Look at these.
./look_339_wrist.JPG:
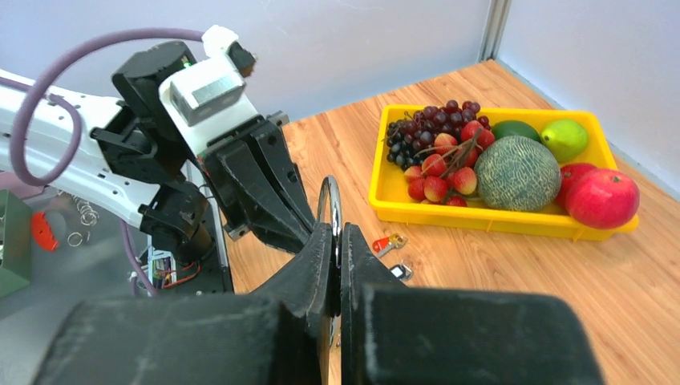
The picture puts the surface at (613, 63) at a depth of 59.6 centimeters.
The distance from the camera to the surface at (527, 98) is 73.8 centimeters.
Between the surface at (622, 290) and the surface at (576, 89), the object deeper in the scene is the surface at (576, 89).
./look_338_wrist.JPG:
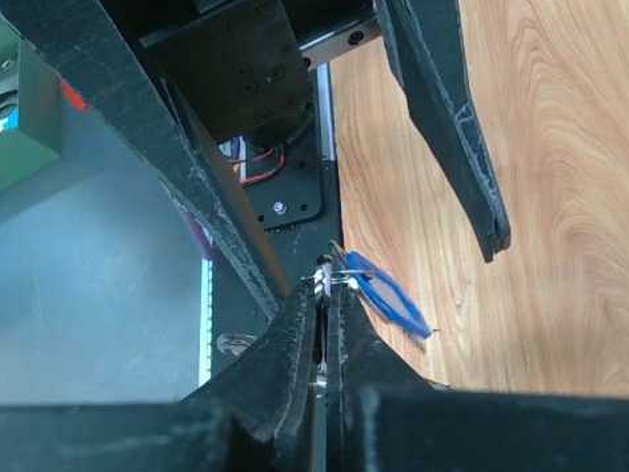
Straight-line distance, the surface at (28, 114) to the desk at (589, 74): 54.9 centimeters.
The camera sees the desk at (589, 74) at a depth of 40.8 centimeters.
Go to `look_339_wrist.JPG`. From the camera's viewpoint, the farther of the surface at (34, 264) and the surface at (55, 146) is the surface at (34, 264).
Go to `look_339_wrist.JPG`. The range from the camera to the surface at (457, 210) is 50.3 centimeters.
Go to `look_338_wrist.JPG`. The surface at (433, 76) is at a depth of 14.1 centimeters.
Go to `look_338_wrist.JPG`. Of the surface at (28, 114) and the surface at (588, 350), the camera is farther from the surface at (28, 114).
